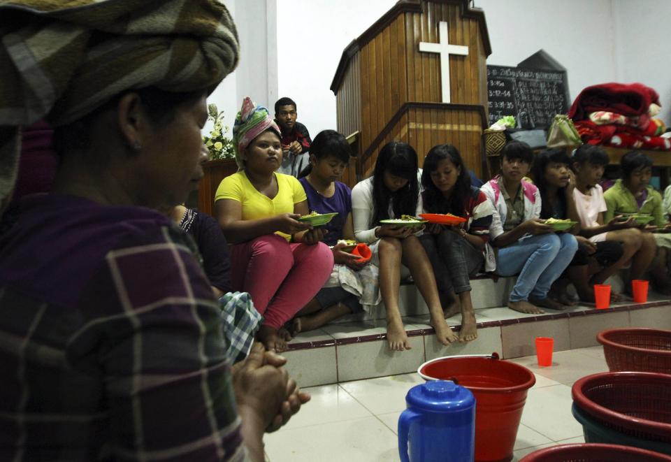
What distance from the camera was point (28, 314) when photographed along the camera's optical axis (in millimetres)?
428

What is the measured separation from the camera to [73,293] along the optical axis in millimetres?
423

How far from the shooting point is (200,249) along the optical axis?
204cm

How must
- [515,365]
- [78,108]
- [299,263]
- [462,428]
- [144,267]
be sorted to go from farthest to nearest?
[299,263], [515,365], [462,428], [78,108], [144,267]

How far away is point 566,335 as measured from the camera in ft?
8.94

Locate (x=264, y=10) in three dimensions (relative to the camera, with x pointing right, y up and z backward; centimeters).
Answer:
(-86, 268, -564)

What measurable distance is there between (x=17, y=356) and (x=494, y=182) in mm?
3055

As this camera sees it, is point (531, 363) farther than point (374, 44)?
No

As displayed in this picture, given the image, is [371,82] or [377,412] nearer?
[377,412]

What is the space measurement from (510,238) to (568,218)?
601 mm

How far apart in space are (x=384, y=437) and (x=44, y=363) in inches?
55.7

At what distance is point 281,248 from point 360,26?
499 cm

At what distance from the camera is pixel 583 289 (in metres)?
3.11

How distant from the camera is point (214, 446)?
439 mm

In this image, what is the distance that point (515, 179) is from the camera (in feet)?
10.1

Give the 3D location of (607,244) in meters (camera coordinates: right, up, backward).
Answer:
(1.84, -0.09, -3.14)

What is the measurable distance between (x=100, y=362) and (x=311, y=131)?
5.82 meters

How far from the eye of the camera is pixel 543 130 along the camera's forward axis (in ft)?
15.4

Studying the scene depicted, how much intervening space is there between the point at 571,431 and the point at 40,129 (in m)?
1.82

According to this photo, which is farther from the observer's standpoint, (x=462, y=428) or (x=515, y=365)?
(x=515, y=365)

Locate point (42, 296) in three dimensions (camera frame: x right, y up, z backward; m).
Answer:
(-0.27, -0.06, -0.43)

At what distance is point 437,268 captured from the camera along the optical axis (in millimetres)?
2742

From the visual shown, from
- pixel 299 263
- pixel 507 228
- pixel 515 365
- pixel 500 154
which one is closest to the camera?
pixel 515 365
